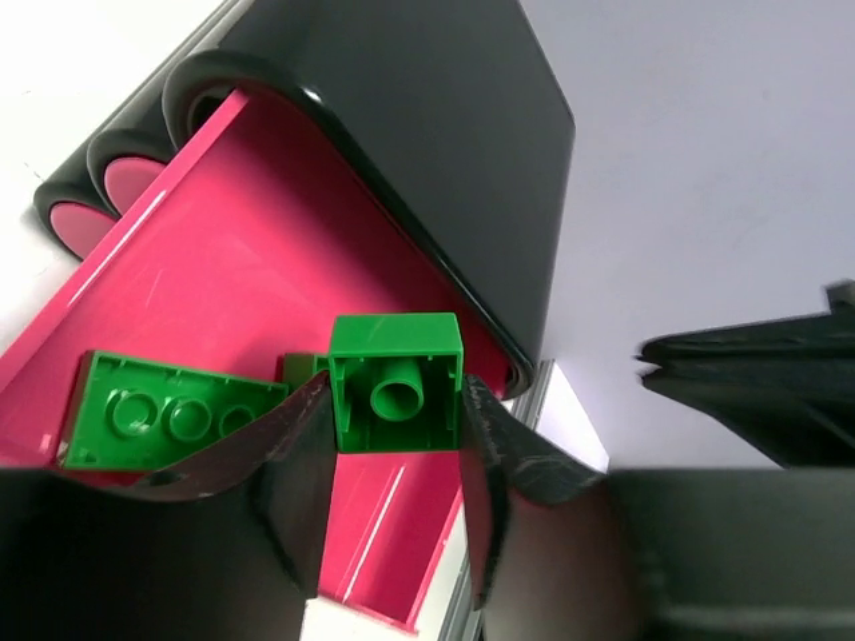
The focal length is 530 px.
Suppose a pointer is wrongly resting on the dark green oblong brick at 167,414 instead of the dark green square brick at 397,378. To fix it, should it slide left or right in the picture?
1: right
2: left
1: right
If the image were rotated 180 degrees, which side of the dark green square brick at 397,378 would the dark green oblong brick at 167,414 be on, right or left?
1: left
2: right
2: right
